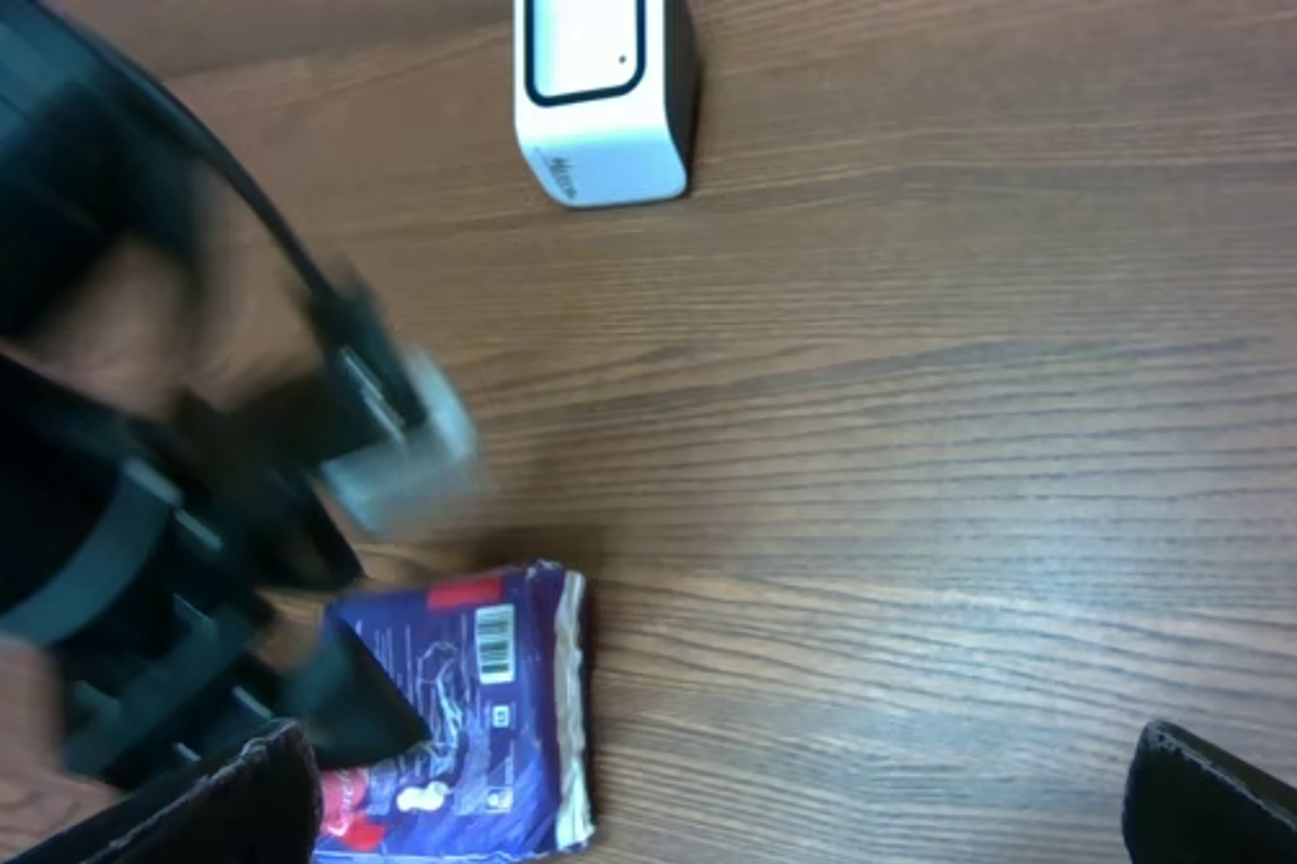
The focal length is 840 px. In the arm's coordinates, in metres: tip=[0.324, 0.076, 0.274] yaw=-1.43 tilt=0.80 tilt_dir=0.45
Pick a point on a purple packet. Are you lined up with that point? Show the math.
Purple packet: pixel (470, 808)
Spot straight below the gripper: (918, 748)
Gap right in the picture: about -0.179 m
Gap up in the picture: about -0.026 m
Picture right, in the arm's axes = (cos(yaw), sin(yaw)) = (cos(-1.43), sin(-1.43)) = (0.140, -0.990)
Picture up, in the arm's axes = (-sin(yaw), cos(yaw)) = (0.990, 0.140)
Move = gap right * picture right + gap up * picture up = -0.179 * (0.140, -0.990) + (-0.026) * (0.990, 0.140) = (-0.051, 0.174) m
Goal = tip + move = (0.324, 0.076) + (-0.051, 0.174) = (0.273, 0.250) m
Length of the move = sqrt((-0.051)^2 + 0.174^2) = 0.181 m
Lined up (within 0.02 m)? 0.181 >= 0.02, so no
